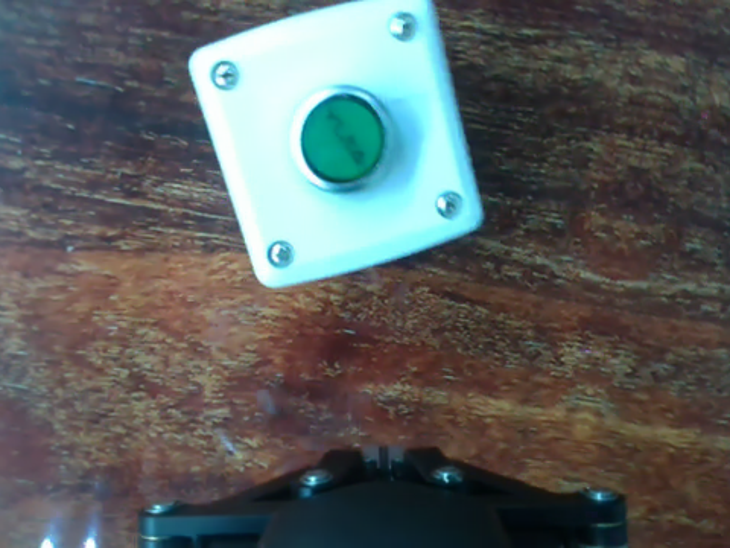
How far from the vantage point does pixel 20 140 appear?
263 mm

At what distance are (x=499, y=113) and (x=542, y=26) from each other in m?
0.037

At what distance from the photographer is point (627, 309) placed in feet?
0.929

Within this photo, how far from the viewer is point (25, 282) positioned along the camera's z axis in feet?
0.889

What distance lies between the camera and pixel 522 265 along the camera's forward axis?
27.9 centimetres

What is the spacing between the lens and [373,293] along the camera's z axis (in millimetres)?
278

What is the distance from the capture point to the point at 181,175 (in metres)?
0.268

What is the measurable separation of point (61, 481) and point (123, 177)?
0.124 meters

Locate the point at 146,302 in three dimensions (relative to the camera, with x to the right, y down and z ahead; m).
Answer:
(-0.086, 0.011, 0.275)

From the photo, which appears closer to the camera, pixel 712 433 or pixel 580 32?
pixel 580 32

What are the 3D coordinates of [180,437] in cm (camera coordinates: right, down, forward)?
(-7.4, 6.6, 28.3)

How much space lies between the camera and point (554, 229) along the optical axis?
0.912 ft

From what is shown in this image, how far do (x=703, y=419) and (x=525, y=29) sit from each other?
0.589 feet

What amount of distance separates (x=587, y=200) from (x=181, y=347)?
0.174 meters

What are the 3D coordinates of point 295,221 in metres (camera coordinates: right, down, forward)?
(-0.020, -0.015, 0.199)

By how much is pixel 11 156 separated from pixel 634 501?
0.288 m

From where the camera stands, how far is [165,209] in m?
0.270

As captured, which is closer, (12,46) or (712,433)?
(12,46)

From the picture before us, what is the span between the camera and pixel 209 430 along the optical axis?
0.283m

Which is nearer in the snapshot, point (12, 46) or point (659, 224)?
point (12, 46)

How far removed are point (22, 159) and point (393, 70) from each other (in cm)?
15.4
